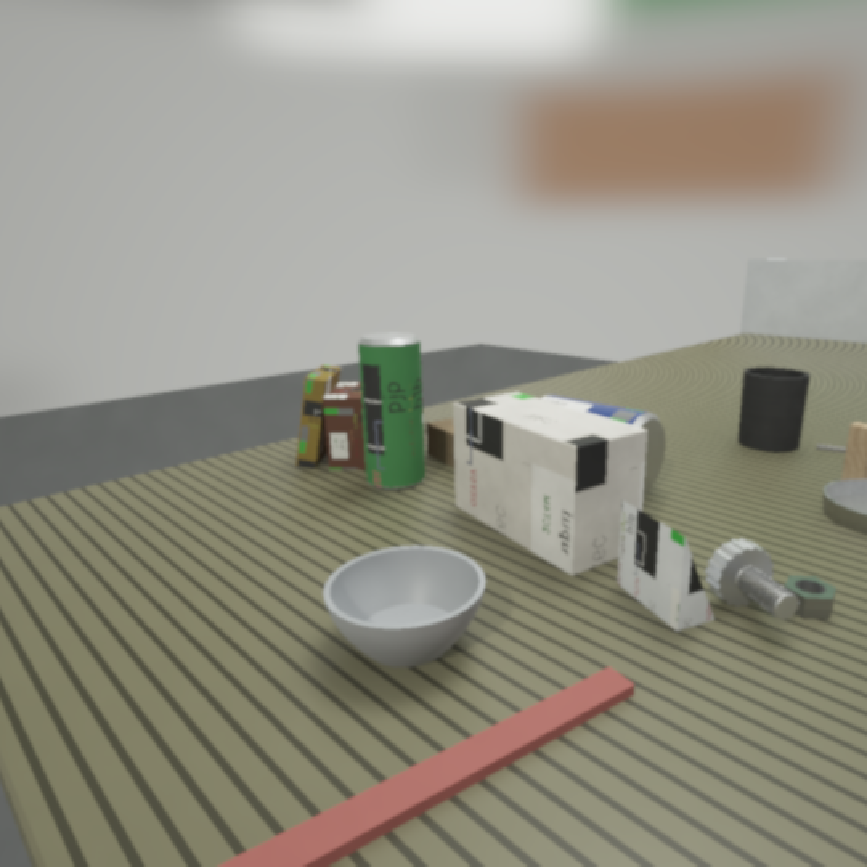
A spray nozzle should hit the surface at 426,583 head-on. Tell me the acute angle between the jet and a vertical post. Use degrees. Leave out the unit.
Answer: 60
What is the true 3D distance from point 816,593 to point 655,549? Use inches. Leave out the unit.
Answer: 4.2
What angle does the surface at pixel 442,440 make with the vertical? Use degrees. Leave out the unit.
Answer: 1
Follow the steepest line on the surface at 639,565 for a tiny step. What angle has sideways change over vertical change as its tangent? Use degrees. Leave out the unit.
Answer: 0
